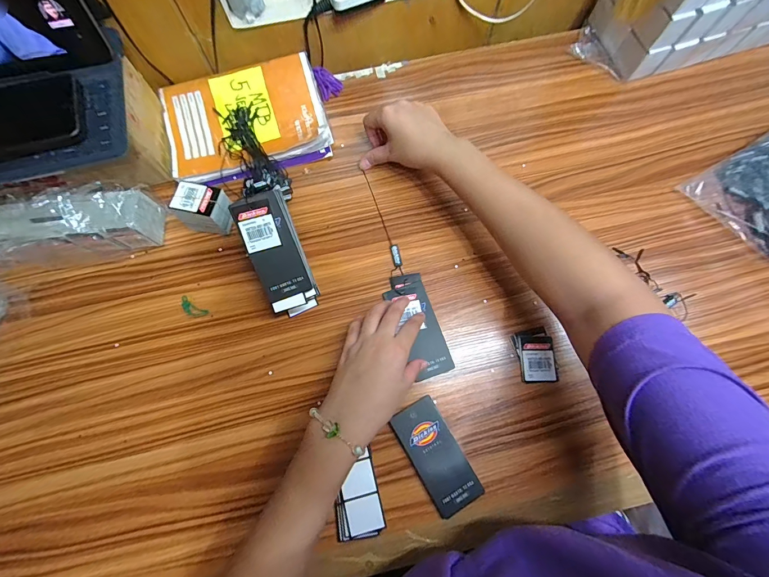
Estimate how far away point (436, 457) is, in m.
0.354
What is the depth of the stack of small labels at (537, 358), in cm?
38.8
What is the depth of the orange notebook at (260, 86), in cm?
45.9
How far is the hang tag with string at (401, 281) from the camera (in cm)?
41.6
